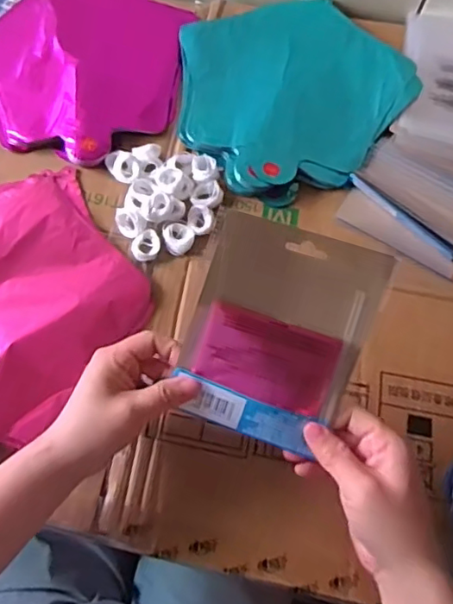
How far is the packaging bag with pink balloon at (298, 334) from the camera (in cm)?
39.7
